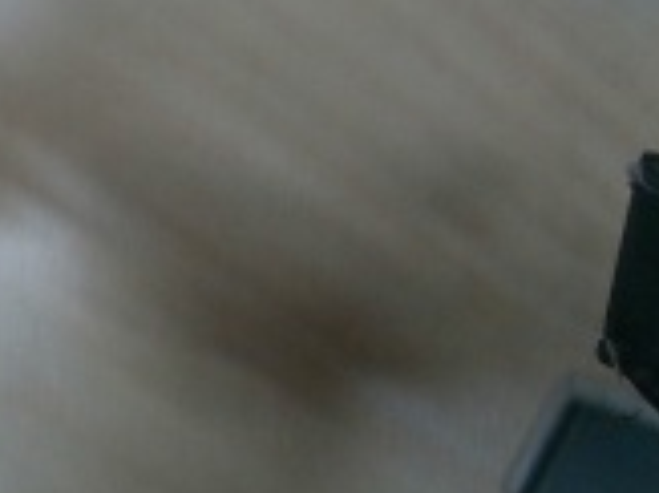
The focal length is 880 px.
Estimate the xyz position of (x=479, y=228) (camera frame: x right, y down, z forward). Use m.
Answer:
(0.019, -0.003, 0.123)

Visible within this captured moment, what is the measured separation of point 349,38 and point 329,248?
28 mm

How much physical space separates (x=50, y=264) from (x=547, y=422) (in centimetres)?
7.2

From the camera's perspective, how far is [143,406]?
0.126m

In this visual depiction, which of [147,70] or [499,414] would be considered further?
[499,414]

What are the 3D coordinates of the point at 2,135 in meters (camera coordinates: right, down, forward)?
(-0.043, -0.015, 0.111)

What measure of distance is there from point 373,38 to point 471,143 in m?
0.019

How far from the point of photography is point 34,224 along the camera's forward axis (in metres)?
0.115

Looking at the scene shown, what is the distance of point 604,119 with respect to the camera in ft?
0.396

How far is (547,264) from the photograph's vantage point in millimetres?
126

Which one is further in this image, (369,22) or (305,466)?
(305,466)

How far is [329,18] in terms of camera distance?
0.111 meters

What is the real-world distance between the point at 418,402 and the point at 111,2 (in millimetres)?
70

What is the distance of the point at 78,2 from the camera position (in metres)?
0.106

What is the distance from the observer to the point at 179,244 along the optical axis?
0.390 feet

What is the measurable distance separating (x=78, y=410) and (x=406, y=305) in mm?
49

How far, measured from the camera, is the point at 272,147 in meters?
0.116

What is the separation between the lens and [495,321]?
12.8 centimetres

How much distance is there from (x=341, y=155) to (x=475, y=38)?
0.073ft

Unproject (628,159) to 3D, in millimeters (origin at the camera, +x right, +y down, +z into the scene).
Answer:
(38, -12, 123)
